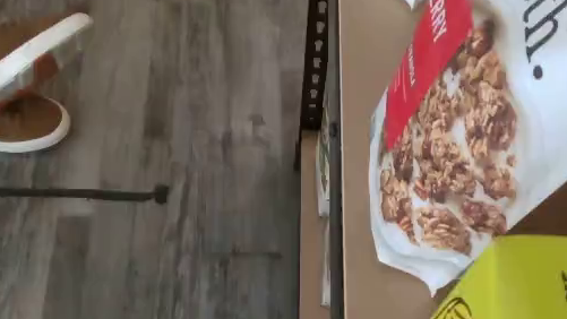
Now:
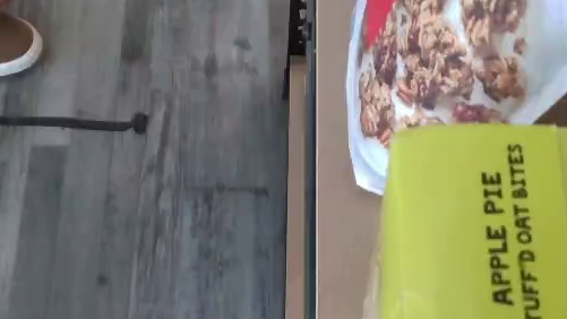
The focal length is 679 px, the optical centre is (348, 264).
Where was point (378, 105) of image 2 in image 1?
[397, 197]
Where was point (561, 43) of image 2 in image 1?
[543, 161]
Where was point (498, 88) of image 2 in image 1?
[495, 190]
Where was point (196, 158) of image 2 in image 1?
[213, 226]
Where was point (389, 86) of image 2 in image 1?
[407, 183]
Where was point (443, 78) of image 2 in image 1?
[451, 180]
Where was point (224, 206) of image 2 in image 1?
[239, 270]
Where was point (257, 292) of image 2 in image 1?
out of view
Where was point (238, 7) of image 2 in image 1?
[252, 86]
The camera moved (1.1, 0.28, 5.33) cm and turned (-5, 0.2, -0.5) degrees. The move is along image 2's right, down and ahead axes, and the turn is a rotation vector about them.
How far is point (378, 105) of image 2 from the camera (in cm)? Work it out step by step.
Same point in image 1: (397, 197)
Lens distortion: small
Without the rotation = (397, 197) rotated by (5, -0.2, 0.5) degrees = (396, 137)
Disparity in y = 137 - 105 = 32 px
Pixels from centre = 137 - 264 = -127 px
Depth = (focal length · move down - pixels from centre · move ahead) / disparity = (679 · 0.28 - (-127) · 5.33) / 32 = (190.12 - (-676.91)) / 32 = 867.03 / 32 = 27.1 cm
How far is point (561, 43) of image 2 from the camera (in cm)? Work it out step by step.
Same point in image 1: (543, 161)
Lens distortion: small
Without the rotation = (543, 161) rotated by (5, -0.2, 0.5) degrees = (545, 101)
Disparity in y = 101 - 43 = 58 px
Pixels from centre = 101 - 264 = -163 px
Depth = (focal length · move down - pixels from centre · move ahead) / disparity = (679 · 0.28 - (-163) · 5.33) / 58 = (190.12 - (-868.79)) / 58 = 1058.91 / 58 = 18.3 cm
